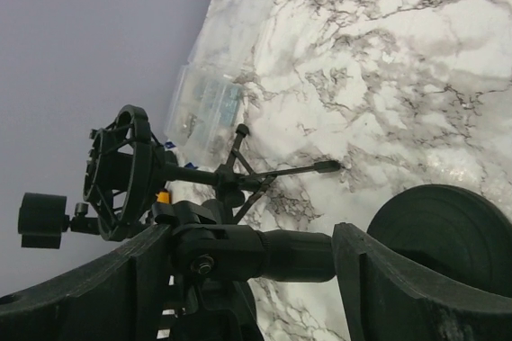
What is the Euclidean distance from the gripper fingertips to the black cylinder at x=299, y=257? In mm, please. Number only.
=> 36
